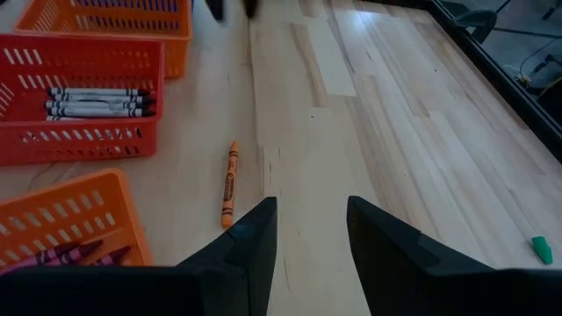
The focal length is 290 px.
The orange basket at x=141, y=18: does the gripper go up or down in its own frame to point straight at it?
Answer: up
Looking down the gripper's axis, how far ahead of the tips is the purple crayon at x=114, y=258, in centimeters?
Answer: 6.3 centimeters
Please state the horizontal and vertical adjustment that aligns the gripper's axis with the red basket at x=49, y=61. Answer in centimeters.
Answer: 22.5 centimeters to the left; 4.8 centimeters up
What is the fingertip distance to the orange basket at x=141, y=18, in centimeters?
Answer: 35.7 centimeters
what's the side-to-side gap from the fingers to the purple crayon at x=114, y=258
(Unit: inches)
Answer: 5.0 inches to the left
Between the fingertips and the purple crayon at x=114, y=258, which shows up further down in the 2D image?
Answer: the purple crayon at x=114, y=258
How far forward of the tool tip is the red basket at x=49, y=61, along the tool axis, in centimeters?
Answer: 17.8 centimeters
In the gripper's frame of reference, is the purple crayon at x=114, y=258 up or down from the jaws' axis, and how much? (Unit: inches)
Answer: 3.0 inches down
